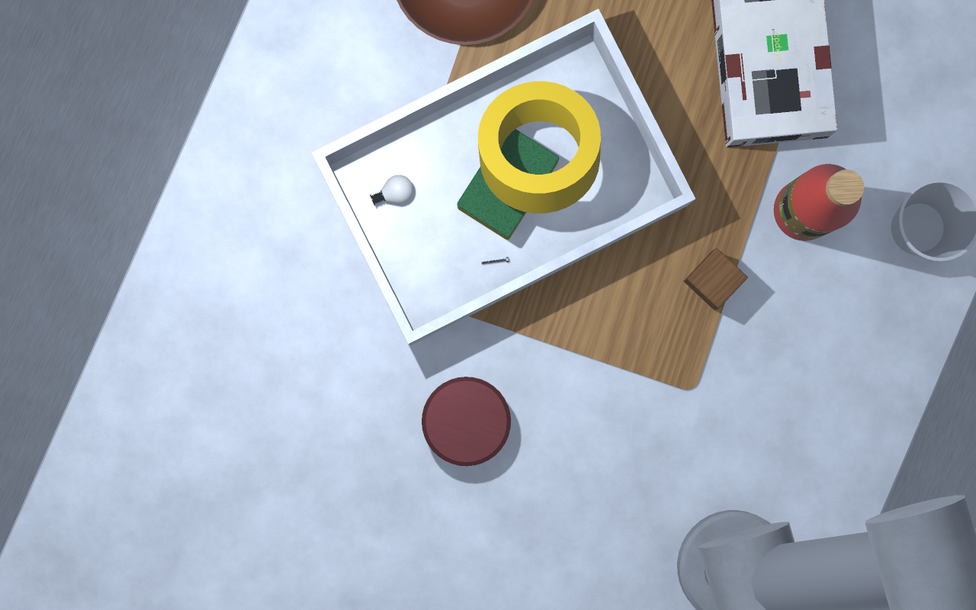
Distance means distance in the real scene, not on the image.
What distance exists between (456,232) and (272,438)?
0.27m

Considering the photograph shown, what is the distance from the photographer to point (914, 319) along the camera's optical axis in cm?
198.4

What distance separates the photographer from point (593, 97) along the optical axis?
78.19 inches

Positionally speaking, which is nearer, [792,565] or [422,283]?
[792,565]

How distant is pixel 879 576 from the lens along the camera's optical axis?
1.63 m

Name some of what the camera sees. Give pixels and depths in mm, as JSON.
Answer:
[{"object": "cube", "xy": [715, 279], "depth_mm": 1941}, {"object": "bottle", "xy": [818, 202], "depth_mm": 1814}]

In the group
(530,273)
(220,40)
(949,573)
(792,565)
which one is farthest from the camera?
(220,40)

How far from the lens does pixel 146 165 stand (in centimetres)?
269.6

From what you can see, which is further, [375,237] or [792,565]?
[375,237]

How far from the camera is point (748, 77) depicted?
1928mm

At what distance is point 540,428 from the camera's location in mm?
1979

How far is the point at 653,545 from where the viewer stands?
77.75 inches

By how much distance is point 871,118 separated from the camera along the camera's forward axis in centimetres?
199.2

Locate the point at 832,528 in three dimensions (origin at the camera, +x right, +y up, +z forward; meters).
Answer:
(0.332, -0.215, 1.976)

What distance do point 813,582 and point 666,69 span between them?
55.5cm

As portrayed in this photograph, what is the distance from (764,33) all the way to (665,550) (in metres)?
0.50

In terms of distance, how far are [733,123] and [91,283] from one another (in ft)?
3.55

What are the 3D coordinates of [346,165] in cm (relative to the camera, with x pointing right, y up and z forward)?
(-13.7, 13.5, 198.3)
